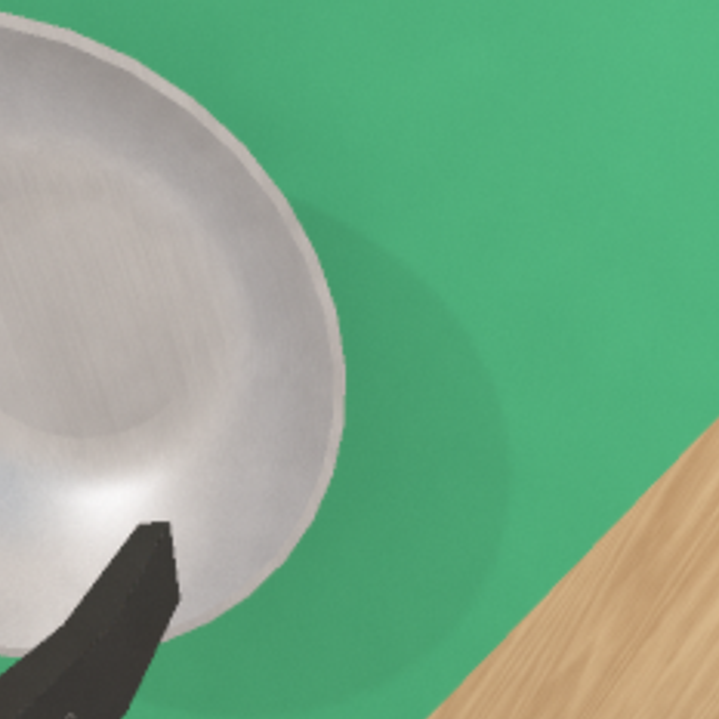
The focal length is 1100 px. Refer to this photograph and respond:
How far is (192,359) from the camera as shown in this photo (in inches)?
13.04

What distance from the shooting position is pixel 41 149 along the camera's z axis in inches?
12.33

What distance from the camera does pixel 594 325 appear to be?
0.319 metres

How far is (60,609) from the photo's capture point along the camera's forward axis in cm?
32.4

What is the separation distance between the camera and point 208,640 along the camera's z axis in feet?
1.203

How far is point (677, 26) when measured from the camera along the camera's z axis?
0.291 meters

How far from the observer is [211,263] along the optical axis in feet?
1.049

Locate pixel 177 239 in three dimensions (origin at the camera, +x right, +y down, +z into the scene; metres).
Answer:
(-0.049, -0.033, 0.319)

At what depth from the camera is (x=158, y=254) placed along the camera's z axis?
0.322 meters

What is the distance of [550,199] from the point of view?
0.309 m
